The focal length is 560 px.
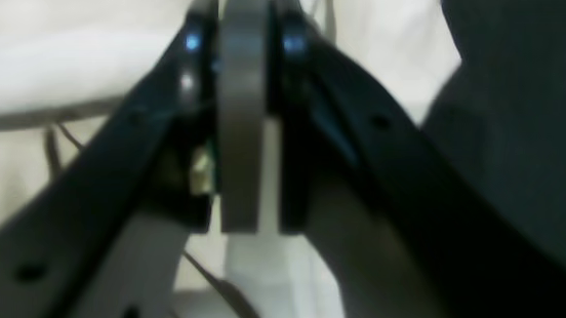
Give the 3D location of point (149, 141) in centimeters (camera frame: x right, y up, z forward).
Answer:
(-1.9, 0.3, 7.9)

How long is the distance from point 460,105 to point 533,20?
0.105ft

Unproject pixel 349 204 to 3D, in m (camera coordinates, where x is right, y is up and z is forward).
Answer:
(0.009, -0.006, 0.080)

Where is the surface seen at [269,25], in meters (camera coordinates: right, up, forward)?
(-0.003, 0.024, 0.099)

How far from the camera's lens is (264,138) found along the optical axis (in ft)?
0.31

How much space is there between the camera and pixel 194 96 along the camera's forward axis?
0.09 m

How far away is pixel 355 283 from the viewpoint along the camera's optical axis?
0.08 m

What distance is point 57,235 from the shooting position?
6.4 centimetres

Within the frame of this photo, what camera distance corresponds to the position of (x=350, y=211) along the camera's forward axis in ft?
0.26

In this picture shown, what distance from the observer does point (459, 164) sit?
6.87 inches

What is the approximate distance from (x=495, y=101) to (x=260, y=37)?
101 millimetres

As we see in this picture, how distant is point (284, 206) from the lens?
0.329 feet

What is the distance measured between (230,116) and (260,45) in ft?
0.04

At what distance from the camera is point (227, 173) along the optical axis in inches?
3.70

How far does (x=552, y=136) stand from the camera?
6.68 inches
